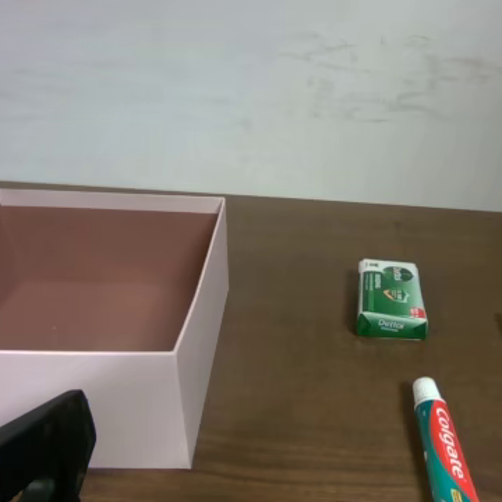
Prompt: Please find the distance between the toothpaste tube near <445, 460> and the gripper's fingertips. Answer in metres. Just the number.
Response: 0.200

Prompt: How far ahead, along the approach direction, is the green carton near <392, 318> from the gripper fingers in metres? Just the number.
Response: 0.238

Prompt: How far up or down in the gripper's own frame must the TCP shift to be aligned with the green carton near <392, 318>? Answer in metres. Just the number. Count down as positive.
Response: 0.131

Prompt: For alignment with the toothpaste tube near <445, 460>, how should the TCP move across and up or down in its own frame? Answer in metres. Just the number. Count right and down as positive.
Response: 0.077, 0.146

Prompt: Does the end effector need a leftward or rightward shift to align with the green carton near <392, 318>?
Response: right

